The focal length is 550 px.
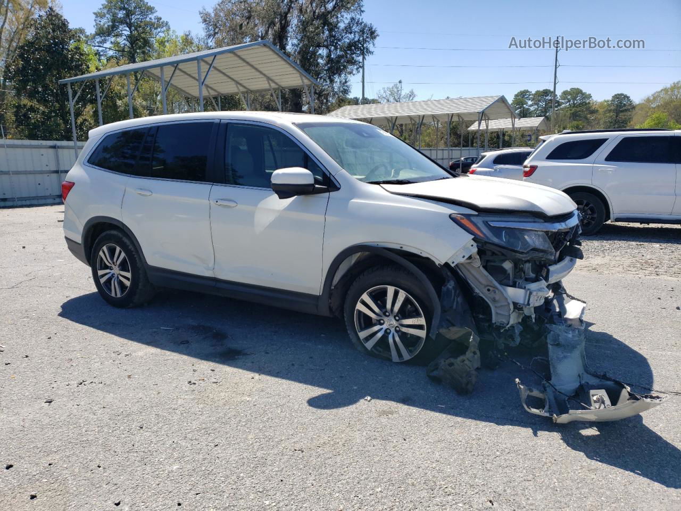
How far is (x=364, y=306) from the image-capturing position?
4.22 meters

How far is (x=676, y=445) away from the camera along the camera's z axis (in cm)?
308

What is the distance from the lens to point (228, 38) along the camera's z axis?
35219 mm

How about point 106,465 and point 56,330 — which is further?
point 56,330

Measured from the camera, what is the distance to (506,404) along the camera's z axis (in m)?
3.60

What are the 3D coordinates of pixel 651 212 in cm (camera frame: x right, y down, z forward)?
(547, -76, 976)

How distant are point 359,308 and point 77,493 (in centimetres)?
223

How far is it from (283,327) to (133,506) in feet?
8.68

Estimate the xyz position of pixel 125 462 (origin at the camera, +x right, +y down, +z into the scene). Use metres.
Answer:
(-1.16, 1.12, 2.99)

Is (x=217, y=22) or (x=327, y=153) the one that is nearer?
(x=327, y=153)

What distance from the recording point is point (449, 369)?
3762 millimetres

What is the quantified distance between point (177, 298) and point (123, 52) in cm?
6198

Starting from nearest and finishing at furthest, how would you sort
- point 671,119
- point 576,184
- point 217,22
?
1. point 576,184
2. point 217,22
3. point 671,119

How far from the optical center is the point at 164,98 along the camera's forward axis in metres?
15.2

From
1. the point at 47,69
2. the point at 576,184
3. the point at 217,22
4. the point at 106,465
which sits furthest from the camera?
the point at 217,22

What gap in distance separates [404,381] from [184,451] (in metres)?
1.58

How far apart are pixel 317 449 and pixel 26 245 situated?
28.8 feet

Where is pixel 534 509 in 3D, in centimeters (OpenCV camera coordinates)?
(90, 117, 257)

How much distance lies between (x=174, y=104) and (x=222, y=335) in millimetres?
47269

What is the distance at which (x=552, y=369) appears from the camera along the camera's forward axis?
141 inches

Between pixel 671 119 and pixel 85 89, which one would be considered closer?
pixel 85 89

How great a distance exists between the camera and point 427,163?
5.28 m

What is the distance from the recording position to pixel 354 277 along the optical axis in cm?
434
